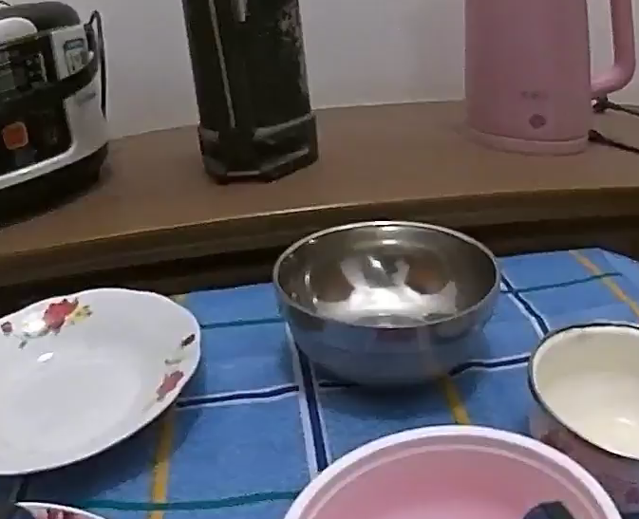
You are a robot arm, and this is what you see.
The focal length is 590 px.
Prompt: What depth does the camera see the spot at pixel [257, 235] at? (in cm) Roughly is fine.
Response: 45 cm

Prompt: Is the spot at pixel [117, 502] less than 60 cm away from where the picture was taken?
Response: yes

Prompt: Say which is nearer to the lens: the spot at pixel [56, 89] or the spot at pixel [462, 398].
Response: the spot at pixel [462, 398]

Prompt: Need to know if the spot at pixel [552, 84] is further from the camera than the spot at pixel [212, 302].
Response: yes

Prompt: Estimate the true distance between the spot at pixel [462, 398] and the spot at pixel [212, 302]. (in cm) Roughly is fine.
Response: 20 cm

Prompt: Report the point-to-point distance between the spot at pixel [257, 235] and the spot at pixel [552, 84]. (in cm) Roughly is fine.
Response: 34 cm

Prompt: How far back from the lens is the spot at pixel [144, 201]? (in cm) Roughly is fine.
Response: 50 cm

